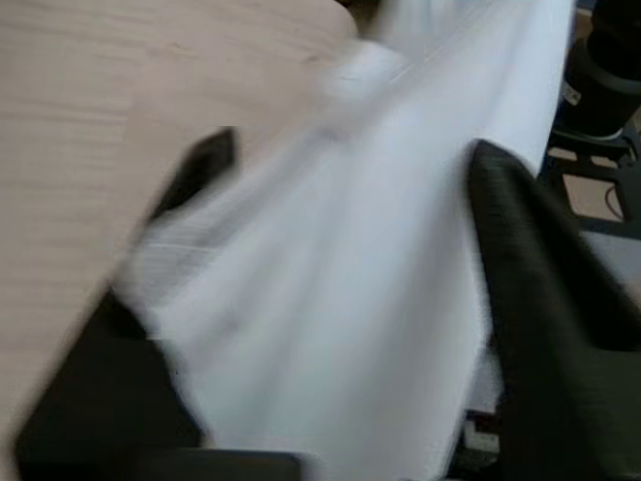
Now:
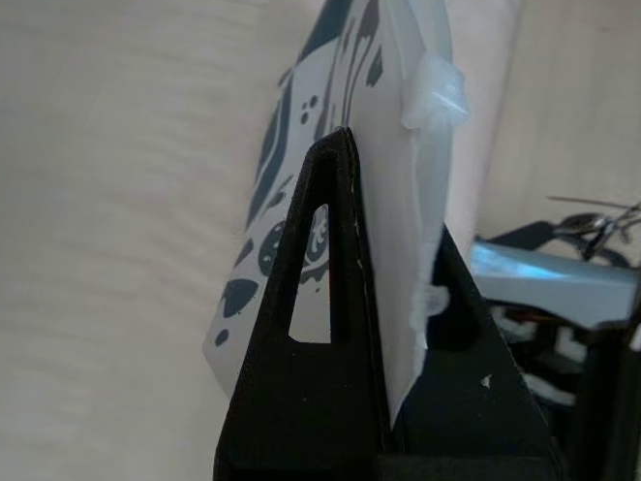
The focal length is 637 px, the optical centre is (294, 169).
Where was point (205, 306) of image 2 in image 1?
hidden
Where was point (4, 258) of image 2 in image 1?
out of view
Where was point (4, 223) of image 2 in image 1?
out of view
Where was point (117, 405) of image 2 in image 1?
out of view
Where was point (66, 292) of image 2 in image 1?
out of view
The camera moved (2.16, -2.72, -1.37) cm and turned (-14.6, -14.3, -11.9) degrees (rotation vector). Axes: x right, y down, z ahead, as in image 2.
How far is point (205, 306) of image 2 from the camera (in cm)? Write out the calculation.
In image 1: hidden, so can't triangulate
Depth by eye ≈ 24.7 cm
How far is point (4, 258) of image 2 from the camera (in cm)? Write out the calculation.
In image 1: out of view, so can't triangulate
Depth by eye ≈ 24.1 cm
